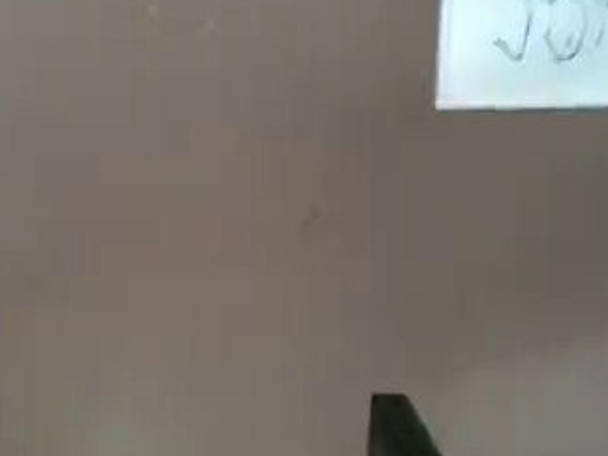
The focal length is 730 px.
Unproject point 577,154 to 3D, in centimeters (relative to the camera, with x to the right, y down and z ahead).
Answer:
(21.3, -6.0, 60.8)

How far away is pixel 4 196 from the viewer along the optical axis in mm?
553

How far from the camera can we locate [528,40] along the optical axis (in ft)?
1.842

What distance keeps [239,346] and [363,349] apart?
10.7cm

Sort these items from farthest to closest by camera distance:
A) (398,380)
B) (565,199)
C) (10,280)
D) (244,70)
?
1. (398,380)
2. (565,199)
3. (10,280)
4. (244,70)

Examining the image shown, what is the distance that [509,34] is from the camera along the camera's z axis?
559 mm

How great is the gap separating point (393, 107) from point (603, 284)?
0.795 feet

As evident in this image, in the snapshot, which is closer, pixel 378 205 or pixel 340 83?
pixel 340 83

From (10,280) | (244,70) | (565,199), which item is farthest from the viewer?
(565,199)

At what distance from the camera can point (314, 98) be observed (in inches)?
22.04

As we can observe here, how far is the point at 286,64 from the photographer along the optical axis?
547 millimetres

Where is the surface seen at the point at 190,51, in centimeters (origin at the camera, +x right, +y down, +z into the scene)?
(-8.5, -13.2, 53.3)

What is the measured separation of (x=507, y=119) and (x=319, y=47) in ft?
0.522

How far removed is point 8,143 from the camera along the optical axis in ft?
1.763

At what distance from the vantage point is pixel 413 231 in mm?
614

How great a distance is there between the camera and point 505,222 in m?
0.622

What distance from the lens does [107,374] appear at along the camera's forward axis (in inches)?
24.61

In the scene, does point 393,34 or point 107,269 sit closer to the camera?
point 393,34

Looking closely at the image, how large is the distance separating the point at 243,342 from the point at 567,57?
343 mm

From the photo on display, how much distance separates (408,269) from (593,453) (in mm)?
263

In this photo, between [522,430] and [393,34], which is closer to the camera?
[393,34]

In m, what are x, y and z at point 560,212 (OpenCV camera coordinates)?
(0.205, -0.014, 0.625)

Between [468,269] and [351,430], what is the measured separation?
180 millimetres
